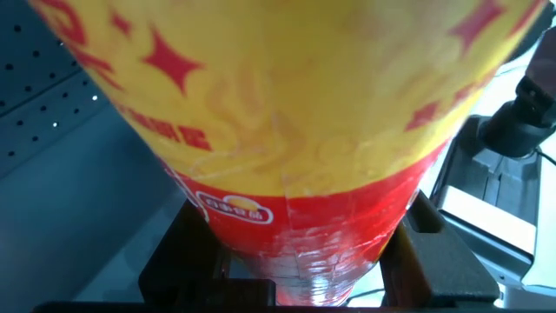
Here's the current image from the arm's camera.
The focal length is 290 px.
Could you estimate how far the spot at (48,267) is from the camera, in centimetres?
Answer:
24.0 centimetres.
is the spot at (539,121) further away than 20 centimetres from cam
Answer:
Yep.
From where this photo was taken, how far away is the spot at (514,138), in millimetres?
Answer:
406 millimetres.
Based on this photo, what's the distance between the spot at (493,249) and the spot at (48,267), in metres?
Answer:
0.493 metres.
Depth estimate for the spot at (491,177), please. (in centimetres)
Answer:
41.7 centimetres.
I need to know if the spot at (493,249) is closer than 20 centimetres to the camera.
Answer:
Nope.
